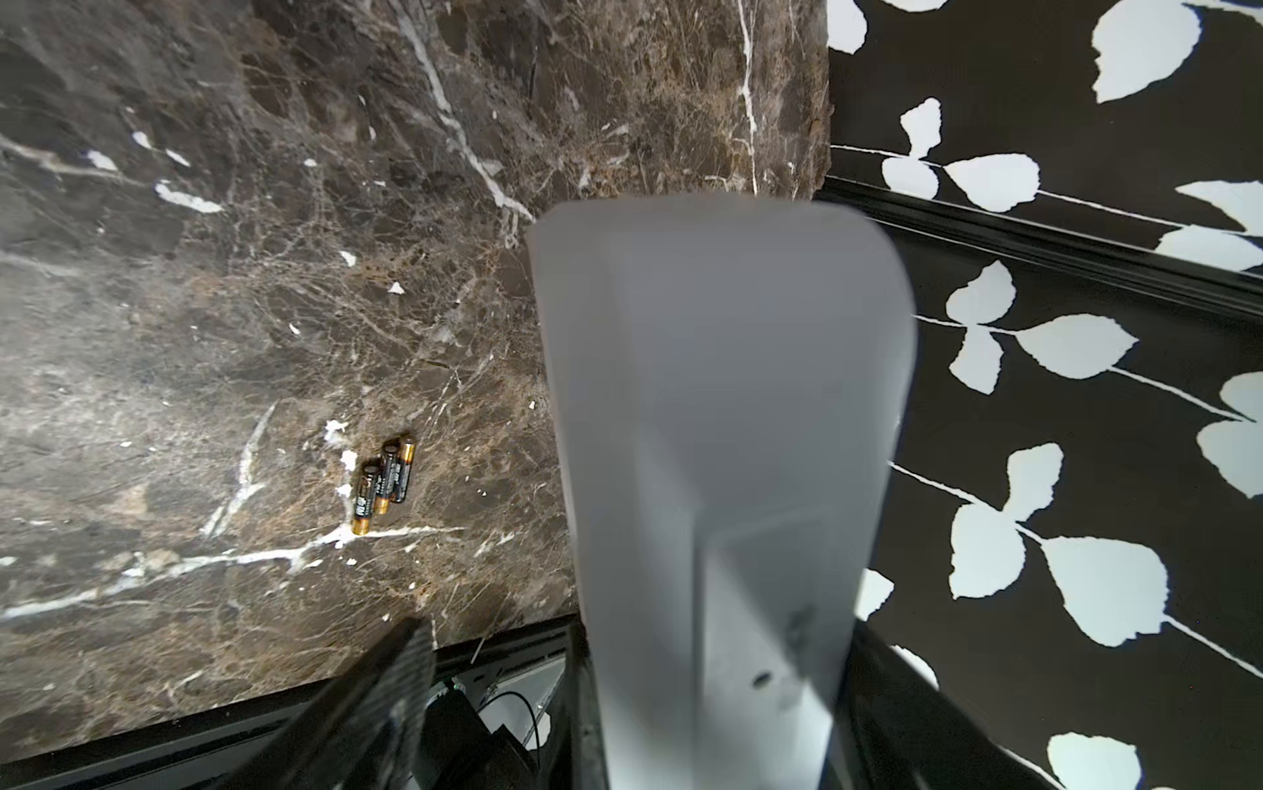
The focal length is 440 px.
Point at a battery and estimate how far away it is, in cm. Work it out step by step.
Location: (405, 440)
Endpoints: (401, 501), (408, 436)
Size in the image = √((408 - 401)² + (501 - 436)²) = 65 px
Actual size ≈ 4.3 cm
Depth = focal length × actual size / size in the image = 440 × 4.3 / 65 = 29.1 cm
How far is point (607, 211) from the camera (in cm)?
6.3
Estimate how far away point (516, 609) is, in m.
0.487
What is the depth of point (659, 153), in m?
0.355
